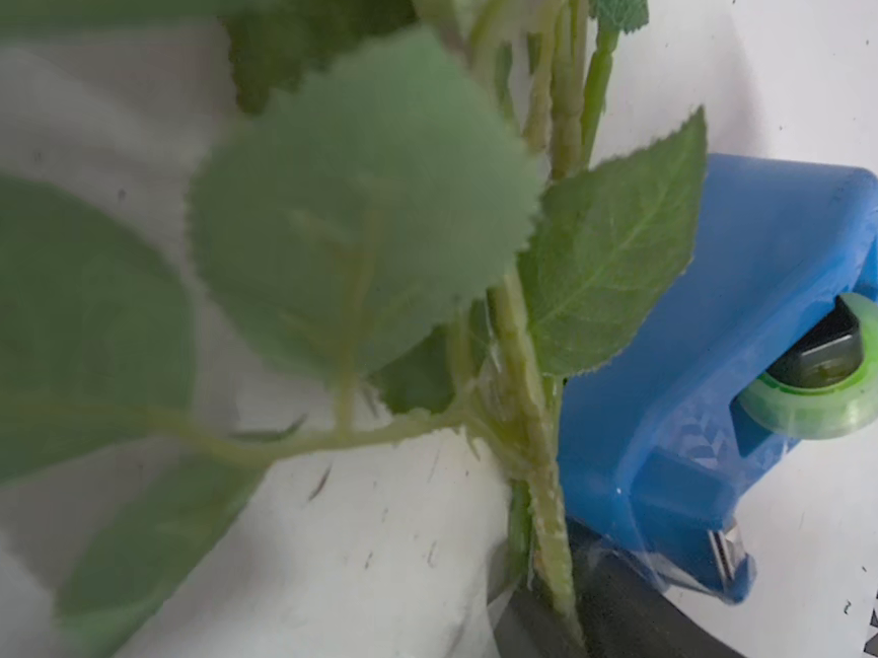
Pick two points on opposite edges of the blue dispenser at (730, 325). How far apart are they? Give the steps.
Physical size ≈ 10.8 cm
Opposite edges: (628, 552), (804, 163)
Apparent size = √((804 − 628)² + (552 − 163)²) = 427 px
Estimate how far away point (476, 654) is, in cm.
17.0
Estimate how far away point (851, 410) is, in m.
0.166
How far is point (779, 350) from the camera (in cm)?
16.5
